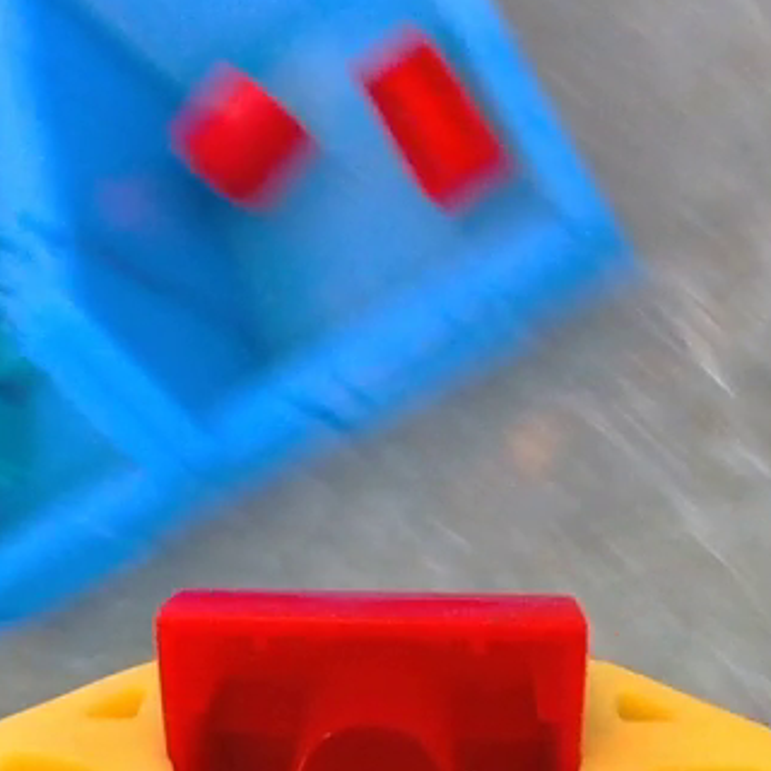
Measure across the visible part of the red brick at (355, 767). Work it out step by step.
Real span ≈ 3.0 cm
Opposite edges: (174, 767), (579, 767)
Span in the image = 579 - 174 = 405 px
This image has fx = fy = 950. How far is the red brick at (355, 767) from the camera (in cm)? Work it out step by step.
Depth = focal length · real span / span in the image = 950 · 3.0 / 405 = 7.0 cm
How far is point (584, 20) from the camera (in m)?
0.362
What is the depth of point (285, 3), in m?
0.430
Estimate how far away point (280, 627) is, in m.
0.068
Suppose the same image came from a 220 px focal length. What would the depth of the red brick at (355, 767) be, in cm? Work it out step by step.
Depth = focal length · real span / span in the image = 220 · 3.0 / 405 = 1.6 cm
